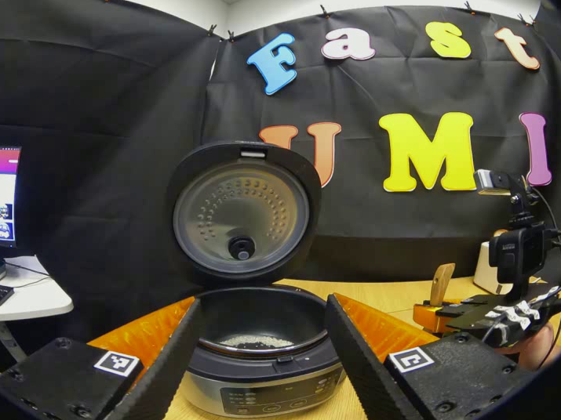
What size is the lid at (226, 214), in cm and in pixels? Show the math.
True size ≈ 20.4 cm
Endpoints: (169, 214), (316, 214)
Size in pixels = 316 - 169 = 147 px
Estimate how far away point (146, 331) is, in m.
0.093
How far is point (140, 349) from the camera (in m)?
0.075
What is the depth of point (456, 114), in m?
0.573
